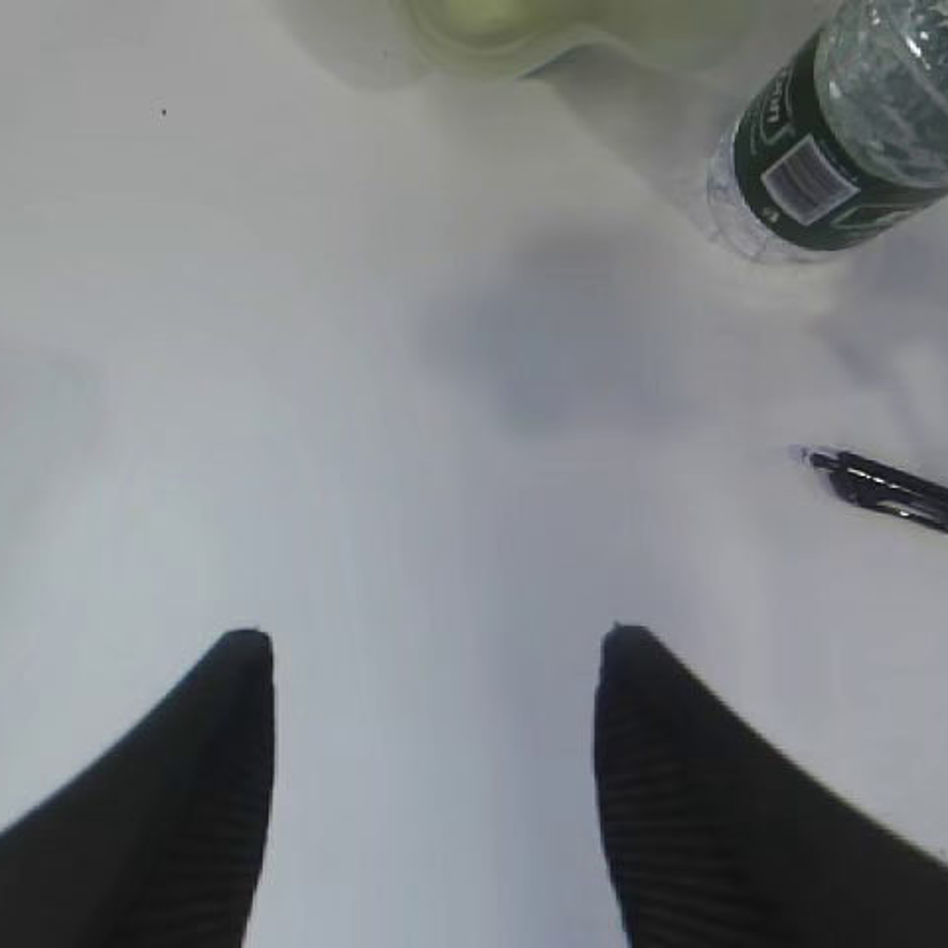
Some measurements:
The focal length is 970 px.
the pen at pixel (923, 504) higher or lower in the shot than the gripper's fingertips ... higher
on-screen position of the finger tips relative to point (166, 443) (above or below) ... below
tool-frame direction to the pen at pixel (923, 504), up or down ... down
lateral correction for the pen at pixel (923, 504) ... right: 6.6 inches
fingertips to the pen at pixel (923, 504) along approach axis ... 7.9 inches
